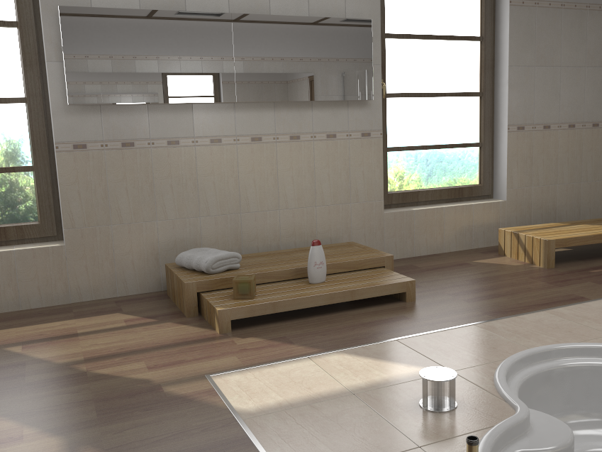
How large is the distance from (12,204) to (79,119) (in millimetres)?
730

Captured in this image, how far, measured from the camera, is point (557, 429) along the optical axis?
235cm

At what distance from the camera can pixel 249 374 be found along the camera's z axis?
290 cm

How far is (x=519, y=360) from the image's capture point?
2897 millimetres

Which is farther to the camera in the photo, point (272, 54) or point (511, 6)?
point (511, 6)

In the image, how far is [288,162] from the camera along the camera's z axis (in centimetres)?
474

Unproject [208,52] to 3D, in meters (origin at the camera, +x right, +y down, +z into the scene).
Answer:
(-0.63, -1.18, 4.32)

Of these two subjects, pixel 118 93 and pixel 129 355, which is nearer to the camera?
pixel 129 355

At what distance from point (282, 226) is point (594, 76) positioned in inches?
132

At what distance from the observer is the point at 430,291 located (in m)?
4.18

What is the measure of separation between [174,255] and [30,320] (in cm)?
103

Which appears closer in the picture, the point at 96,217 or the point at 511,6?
the point at 96,217

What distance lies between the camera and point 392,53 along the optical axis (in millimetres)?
5166

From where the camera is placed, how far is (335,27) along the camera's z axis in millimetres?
4655

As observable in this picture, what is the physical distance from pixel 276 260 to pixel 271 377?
1512mm

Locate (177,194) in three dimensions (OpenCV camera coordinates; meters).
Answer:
(-0.86, -0.22, 4.45)

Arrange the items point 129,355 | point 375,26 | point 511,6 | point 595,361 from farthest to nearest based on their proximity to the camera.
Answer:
point 511,6
point 375,26
point 129,355
point 595,361

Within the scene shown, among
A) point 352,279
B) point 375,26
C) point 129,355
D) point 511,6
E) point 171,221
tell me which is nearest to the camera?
point 129,355

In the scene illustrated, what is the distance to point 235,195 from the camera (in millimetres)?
4615

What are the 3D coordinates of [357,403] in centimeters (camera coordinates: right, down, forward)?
(23, 72, 255)

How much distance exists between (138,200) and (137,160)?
275mm

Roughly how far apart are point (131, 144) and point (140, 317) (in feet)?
3.92

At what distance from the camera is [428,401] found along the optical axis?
247 centimetres
